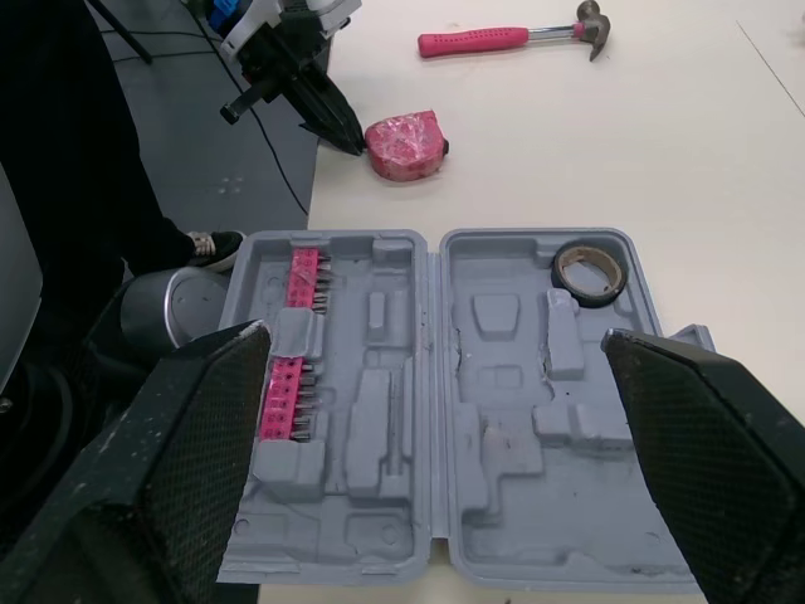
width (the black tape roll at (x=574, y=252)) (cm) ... 4.3
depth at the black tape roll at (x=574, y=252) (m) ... 0.305
